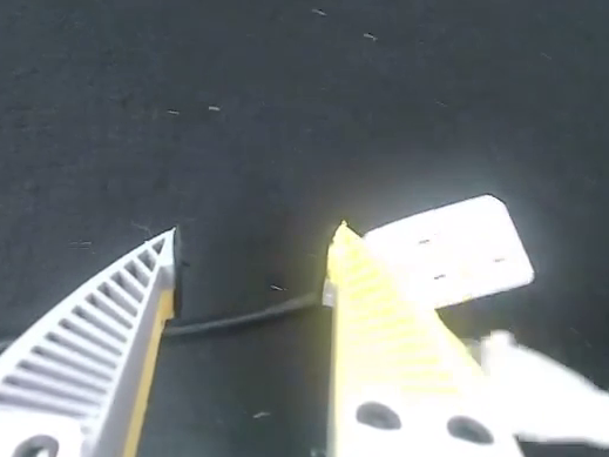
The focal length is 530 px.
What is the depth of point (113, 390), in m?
0.08
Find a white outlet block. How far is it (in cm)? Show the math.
Location: (455, 254)
Endpoints: (436, 210), (462, 301)
Apparent size = sqrt((462 - 436)**2 + (301 - 210)**2) = 95 px
Actual size ~ 3.1 cm
Depth = focal length * actual size / apparent size = 530 * 3.1 / 95 = 17.3 cm
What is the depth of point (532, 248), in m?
0.20
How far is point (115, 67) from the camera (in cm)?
20.9
